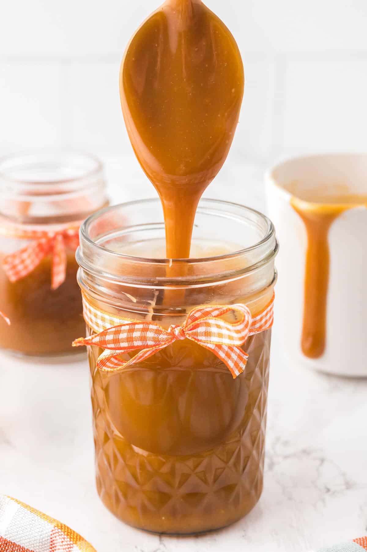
Taking depth into account, the orange gingham ribbon seen at (161, 337) and the glass mason jar seen at (184, 384) are 2.4 cm apart.
Relative to the camera, the glass mason jar seen at (184, 384) sits at a depth of 40.1 cm.
Between the spot at (305, 214) and the spot at (151, 141), the one more in the foreground is the spot at (151, 141).
From the viewpoint of this photo, the orange gingham ribbon seen at (161, 337) is 39.0 cm away.
The spot at (216, 37) is at a depth of 38.5 cm.
Measured from the camera, the spot at (100, 281) is 40.9 cm away.
